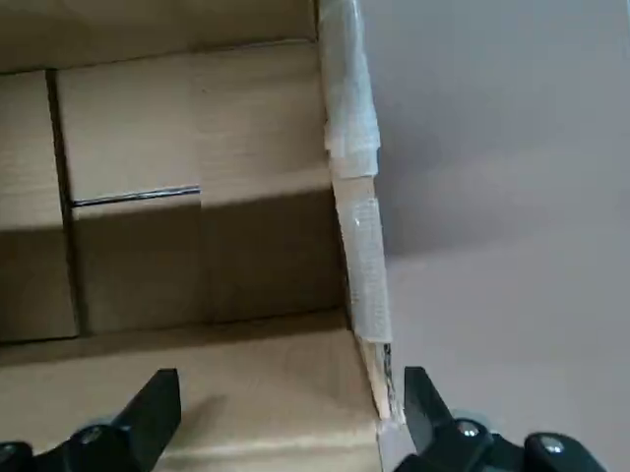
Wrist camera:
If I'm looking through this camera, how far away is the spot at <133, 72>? 31.5 cm.
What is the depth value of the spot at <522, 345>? 31.6 cm.
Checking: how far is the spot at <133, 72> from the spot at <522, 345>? 39.7 cm.
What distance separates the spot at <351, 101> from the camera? 11.9 cm.
